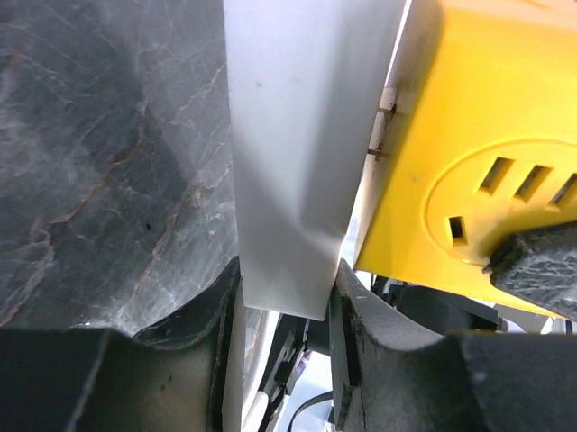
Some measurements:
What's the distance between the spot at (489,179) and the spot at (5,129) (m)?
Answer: 0.100
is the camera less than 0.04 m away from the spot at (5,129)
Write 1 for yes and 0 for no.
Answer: 0
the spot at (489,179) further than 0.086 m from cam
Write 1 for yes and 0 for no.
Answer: 0
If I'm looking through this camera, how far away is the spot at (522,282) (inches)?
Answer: 2.7
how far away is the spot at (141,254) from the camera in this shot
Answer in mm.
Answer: 123
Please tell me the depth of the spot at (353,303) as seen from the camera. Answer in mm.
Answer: 91
